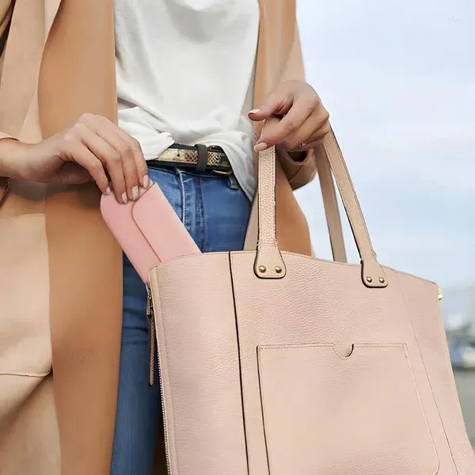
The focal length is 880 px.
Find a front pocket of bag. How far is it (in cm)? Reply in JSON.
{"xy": [343, 412], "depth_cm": 106.6}
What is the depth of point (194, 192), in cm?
122.0
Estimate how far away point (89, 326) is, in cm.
115.4
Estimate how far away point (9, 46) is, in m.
1.203
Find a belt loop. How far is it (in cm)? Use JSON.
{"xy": [202, 157], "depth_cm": 121.1}
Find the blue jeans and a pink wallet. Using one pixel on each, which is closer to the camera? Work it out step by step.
Blue jeans: at (210, 233), depth ≈ 122.6 cm
Pink wallet: at (147, 229), depth ≈ 109.3 cm
Comparison: 109.3 < 122.6
Answer: pink wallet
